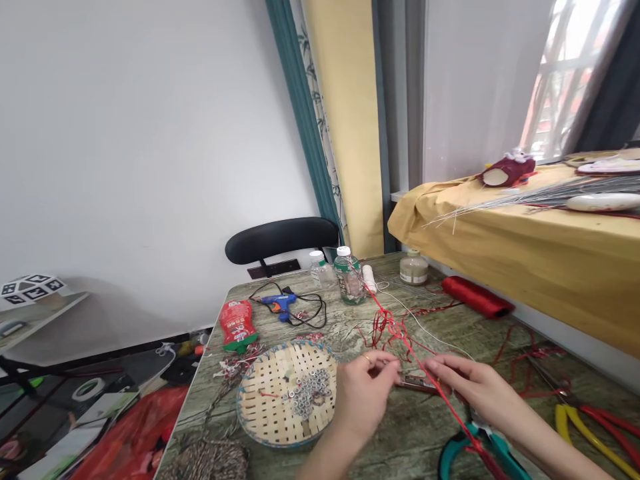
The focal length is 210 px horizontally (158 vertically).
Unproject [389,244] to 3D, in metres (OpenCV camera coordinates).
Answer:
(0.265, 0.026, 0.813)

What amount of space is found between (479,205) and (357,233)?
1.239 feet

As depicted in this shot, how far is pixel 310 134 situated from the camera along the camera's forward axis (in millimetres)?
671

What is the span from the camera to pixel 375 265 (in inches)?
30.00

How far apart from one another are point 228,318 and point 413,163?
750mm

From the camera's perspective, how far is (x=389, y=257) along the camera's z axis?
0.809 m

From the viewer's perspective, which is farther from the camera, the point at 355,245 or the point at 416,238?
the point at 355,245

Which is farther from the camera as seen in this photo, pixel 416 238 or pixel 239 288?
pixel 239 288

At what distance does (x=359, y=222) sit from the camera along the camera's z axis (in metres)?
0.711

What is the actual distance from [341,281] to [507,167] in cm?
50.8

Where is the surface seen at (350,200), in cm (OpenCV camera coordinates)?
(9.5, -16.2, 65.6)

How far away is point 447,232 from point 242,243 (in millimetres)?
685

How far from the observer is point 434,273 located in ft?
2.146

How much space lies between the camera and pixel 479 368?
0.254 metres

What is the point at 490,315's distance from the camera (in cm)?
45.4

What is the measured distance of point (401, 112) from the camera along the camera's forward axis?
55.5cm

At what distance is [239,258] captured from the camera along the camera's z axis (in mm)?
843

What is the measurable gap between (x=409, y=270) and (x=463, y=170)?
385 millimetres

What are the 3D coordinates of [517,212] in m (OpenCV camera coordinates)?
(0.319, -0.059, 0.350)

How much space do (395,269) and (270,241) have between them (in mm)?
489
